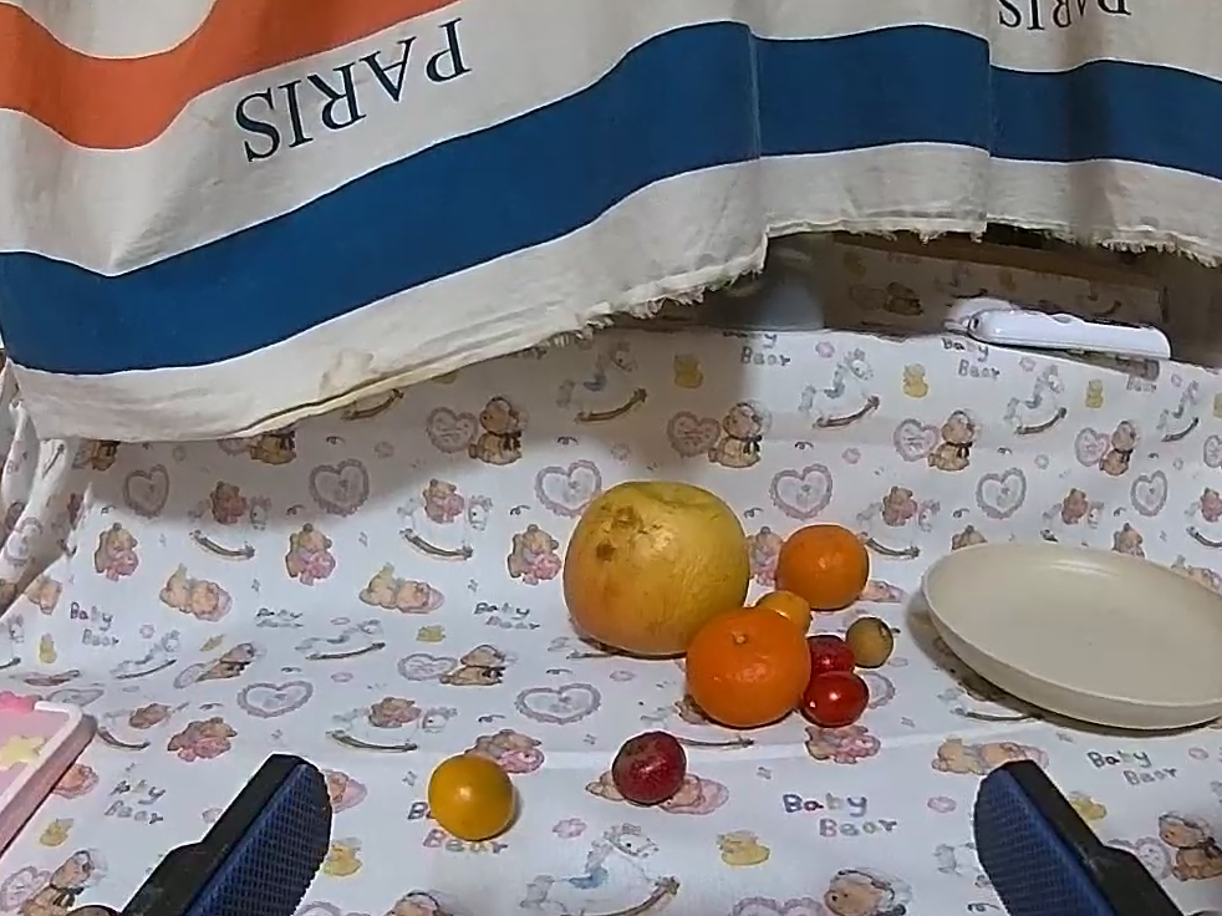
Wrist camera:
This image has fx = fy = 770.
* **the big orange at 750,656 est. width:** 2.0 in
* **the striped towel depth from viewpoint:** 11.1 in
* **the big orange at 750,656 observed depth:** 11.6 in
